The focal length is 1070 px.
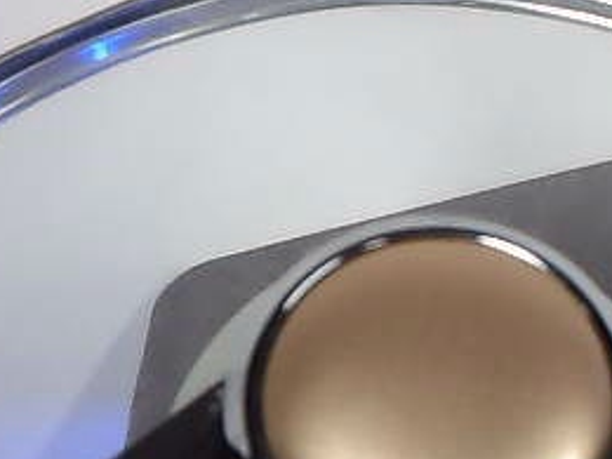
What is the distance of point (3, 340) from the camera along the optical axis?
88.5 cm

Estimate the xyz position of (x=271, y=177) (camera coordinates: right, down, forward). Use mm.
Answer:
(-29, -44, 917)

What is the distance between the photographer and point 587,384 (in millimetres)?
98

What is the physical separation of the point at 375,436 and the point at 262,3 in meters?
0.133

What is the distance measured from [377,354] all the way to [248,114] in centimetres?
81.0

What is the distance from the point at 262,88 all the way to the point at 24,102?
0.694 meters

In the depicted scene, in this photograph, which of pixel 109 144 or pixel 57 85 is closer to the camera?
pixel 57 85

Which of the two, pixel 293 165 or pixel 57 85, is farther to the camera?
pixel 293 165

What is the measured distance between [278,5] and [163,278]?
67.3 centimetres

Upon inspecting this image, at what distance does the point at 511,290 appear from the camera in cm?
10.5

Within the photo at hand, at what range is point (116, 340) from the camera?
873 millimetres

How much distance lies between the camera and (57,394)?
2.896 ft

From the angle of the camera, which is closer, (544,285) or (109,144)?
(544,285)

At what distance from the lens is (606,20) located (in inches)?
8.51

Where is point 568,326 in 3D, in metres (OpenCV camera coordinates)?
(0.025, 0.009, 0.102)

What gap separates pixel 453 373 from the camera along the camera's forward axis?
0.101 meters

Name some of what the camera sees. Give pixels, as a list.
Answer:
- domed glass lid (375, 137)

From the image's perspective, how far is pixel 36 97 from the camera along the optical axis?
20.7cm
